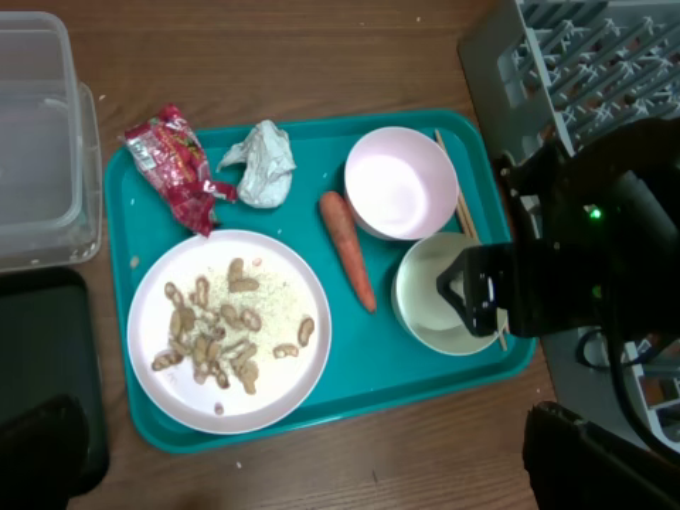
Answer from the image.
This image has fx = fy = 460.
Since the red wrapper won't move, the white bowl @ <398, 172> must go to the left in the image to meet it.
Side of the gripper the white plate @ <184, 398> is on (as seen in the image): left
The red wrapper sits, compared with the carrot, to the left in the photo.
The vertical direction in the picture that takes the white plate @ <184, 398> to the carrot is up.
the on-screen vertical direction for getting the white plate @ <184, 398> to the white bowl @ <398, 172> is up
